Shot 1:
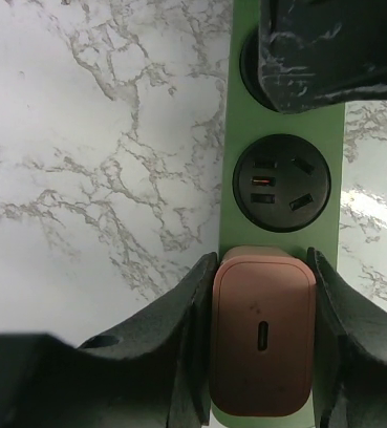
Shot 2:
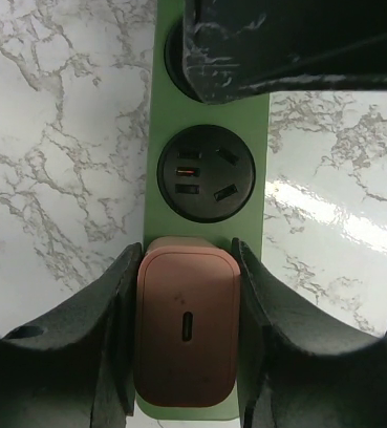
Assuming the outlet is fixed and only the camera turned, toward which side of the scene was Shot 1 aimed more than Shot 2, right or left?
left

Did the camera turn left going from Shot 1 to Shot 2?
no

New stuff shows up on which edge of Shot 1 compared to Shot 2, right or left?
left

